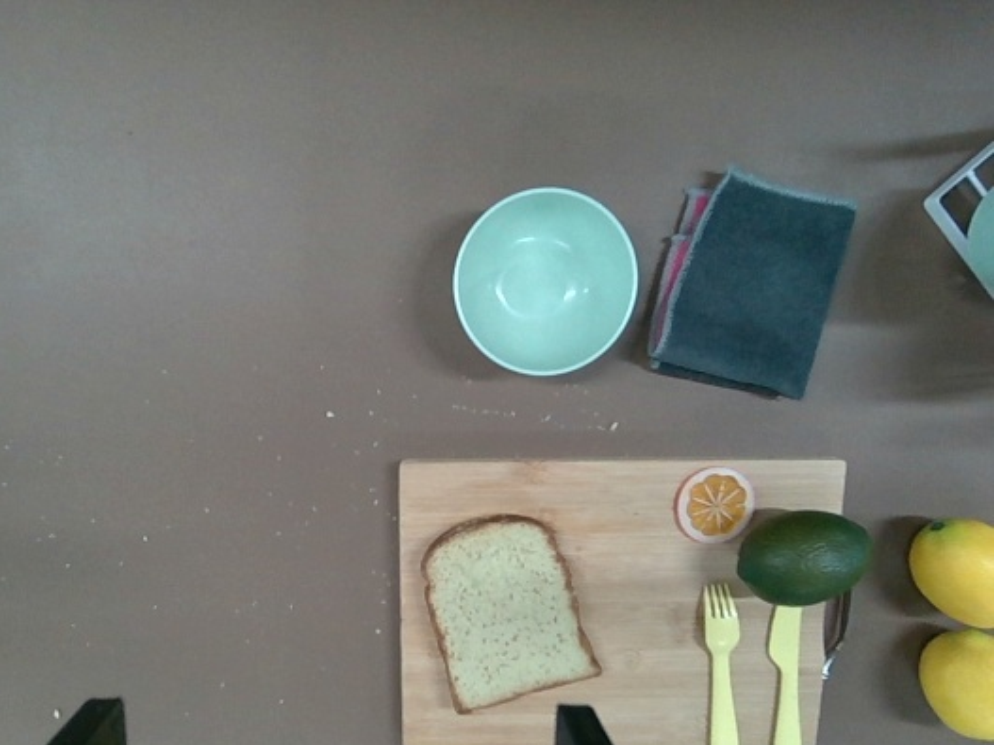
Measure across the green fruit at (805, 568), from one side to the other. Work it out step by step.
Actual size ≈ 6.3 cm
Opposite edges: (805, 512), (805, 604)
Apparent size = 604 - 512 = 92 px
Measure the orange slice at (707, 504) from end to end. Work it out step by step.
Actual size ≈ 5.7 cm
Opposite edges: (676, 504), (753, 504)
Apparent size = 753 - 676 = 77 px
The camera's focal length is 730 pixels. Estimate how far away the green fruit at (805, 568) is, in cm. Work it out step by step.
Distance from the camera = focal length × actual size / apparent size = 730 × 6.3 / 92 = 50.0 cm
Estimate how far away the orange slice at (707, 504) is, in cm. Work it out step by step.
Distance from the camera = focal length × actual size / apparent size = 730 × 5.7 / 77 = 54.0 cm
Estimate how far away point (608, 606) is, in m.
0.557
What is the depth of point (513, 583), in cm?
53.8
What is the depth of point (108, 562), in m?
0.574
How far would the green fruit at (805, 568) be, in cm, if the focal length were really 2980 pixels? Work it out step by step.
Distance from the camera = focal length × actual size / apparent size = 2980 × 6.3 / 92 = 204.1 cm
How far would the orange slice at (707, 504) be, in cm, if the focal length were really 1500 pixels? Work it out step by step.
Distance from the camera = focal length × actual size / apparent size = 1500 × 5.7 / 77 = 111.0 cm
